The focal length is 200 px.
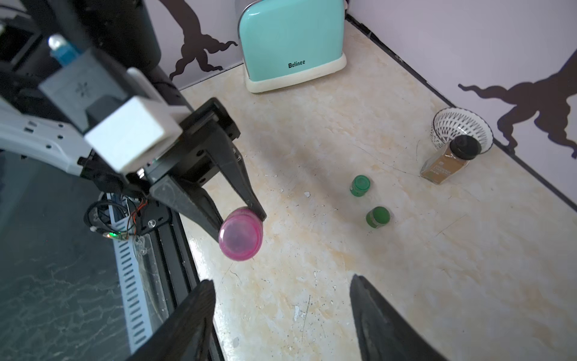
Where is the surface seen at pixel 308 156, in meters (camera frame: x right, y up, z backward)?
(0.065, 0.039, -0.480)

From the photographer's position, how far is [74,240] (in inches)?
16.40

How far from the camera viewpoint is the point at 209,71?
2.223ft

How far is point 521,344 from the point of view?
320mm

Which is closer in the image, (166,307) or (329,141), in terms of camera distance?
(166,307)

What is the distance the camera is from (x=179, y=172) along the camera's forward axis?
0.570ft

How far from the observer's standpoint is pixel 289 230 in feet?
1.34

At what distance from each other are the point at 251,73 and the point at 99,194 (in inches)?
17.51

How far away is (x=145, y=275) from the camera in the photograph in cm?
38.3

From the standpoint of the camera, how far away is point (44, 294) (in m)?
0.38

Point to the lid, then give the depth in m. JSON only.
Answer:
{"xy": [240, 234], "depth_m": 0.155}

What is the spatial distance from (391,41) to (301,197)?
22.28 inches

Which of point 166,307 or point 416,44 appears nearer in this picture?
point 166,307

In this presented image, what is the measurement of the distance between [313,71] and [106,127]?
1.726 ft

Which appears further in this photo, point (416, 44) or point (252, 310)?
point (416, 44)

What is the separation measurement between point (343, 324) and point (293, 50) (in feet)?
1.77

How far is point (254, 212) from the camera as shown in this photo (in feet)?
0.56

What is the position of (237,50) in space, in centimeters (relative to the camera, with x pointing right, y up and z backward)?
(-14.6, 38.2, -67.3)
